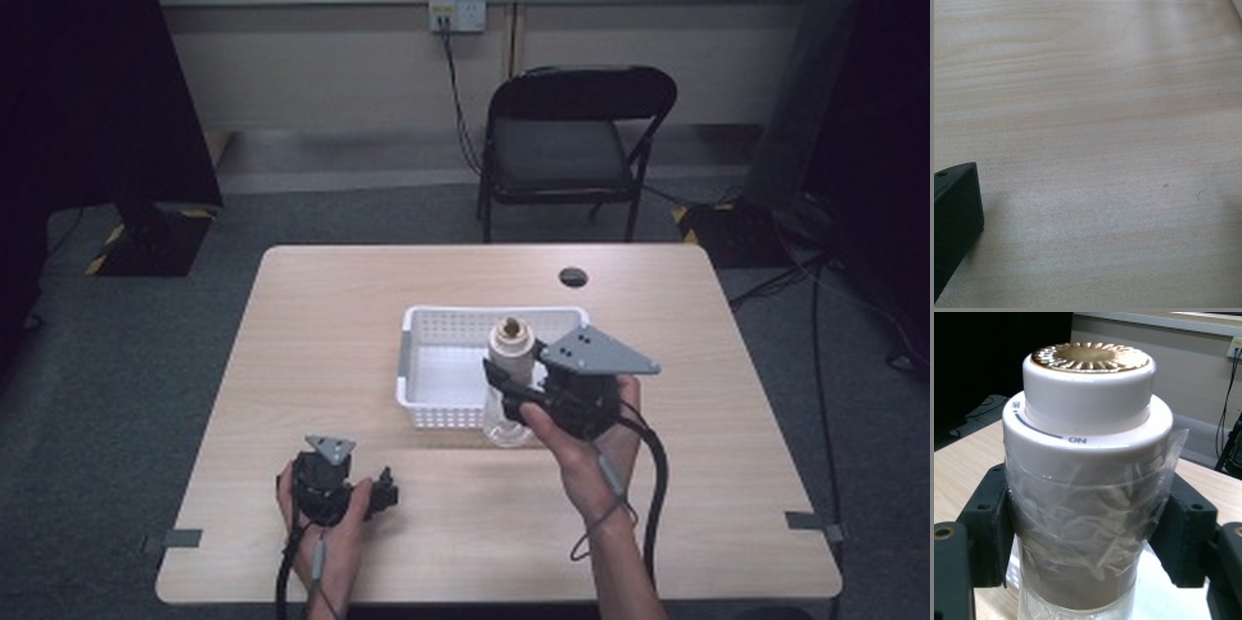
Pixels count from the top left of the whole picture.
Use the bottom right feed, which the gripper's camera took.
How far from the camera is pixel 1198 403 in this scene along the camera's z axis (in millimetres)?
1571

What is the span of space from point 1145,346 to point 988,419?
1062 mm

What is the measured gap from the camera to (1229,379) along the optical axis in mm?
1441

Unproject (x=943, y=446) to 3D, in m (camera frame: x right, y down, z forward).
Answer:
(-0.851, -0.118, 1.555)

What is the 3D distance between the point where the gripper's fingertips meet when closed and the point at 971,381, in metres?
1.479

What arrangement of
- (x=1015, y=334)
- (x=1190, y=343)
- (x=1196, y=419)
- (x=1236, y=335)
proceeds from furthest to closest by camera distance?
1. (x=1196, y=419)
2. (x=1190, y=343)
3. (x=1236, y=335)
4. (x=1015, y=334)

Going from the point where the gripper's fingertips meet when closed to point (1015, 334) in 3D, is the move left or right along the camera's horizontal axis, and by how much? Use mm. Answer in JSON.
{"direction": "left", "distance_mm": 324}

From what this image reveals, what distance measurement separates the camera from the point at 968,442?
1.747ft

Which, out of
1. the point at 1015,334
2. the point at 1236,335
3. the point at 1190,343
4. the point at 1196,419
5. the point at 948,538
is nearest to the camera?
the point at 948,538

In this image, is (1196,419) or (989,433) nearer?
(989,433)

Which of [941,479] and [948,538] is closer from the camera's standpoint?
[948,538]

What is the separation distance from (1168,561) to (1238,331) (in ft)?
5.000

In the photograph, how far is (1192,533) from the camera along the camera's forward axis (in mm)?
74

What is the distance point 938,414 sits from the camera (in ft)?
4.301

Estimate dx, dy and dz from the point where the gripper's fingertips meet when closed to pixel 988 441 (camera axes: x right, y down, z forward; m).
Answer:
(-0.196, -0.057, 0.432)

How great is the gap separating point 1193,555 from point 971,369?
151.3 centimetres

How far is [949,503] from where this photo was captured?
0.399 meters

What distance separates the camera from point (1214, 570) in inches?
2.84

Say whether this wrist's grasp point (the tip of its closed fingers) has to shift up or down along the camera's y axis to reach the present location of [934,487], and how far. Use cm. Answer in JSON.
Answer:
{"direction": "down", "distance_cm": 2.8}

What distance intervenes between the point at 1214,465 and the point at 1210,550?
5.237ft

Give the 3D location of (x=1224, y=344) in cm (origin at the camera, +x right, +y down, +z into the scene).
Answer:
(63.3, -56.9, 138.3)

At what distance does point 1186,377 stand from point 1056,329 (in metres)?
0.724

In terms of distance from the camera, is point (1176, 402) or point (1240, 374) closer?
point (1240, 374)

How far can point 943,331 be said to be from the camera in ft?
3.815

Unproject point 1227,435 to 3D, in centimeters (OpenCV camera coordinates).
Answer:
(72.7, -16.0, 156.6)

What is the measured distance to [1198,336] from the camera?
1.422m

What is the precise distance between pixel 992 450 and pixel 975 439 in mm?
54
